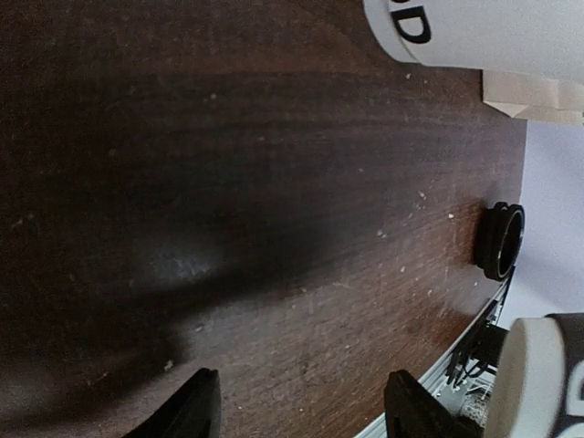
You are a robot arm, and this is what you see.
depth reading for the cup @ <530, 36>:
0.073 m
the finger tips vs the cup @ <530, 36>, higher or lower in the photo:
lower
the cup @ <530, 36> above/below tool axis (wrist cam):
0.118 m up
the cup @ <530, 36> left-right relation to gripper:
right
